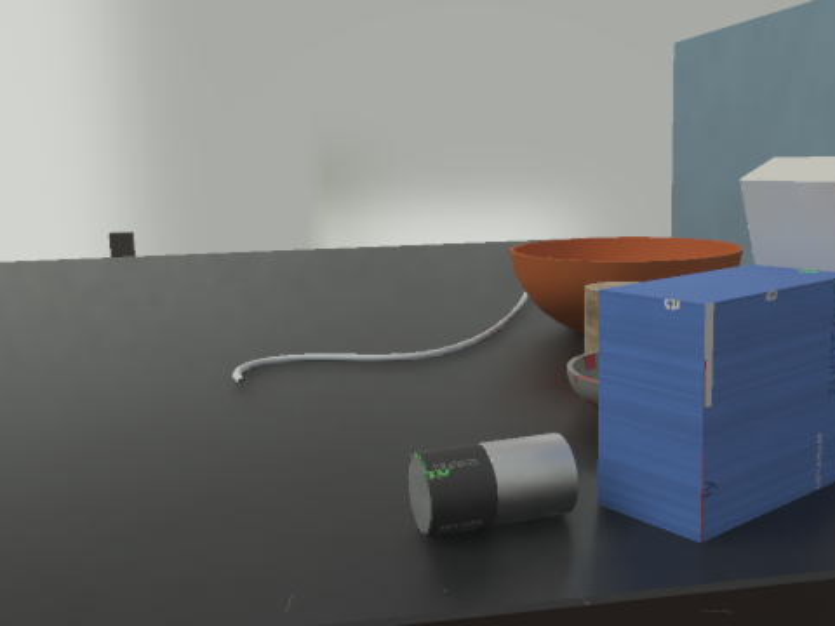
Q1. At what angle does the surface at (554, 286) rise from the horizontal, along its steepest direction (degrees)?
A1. About 67°.

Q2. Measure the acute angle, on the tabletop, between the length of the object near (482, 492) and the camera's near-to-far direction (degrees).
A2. About 74°.

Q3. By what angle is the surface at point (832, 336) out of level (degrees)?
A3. About 90°.

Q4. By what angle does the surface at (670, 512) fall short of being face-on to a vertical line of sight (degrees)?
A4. About 90°.

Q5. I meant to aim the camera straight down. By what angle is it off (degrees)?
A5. About 80°.

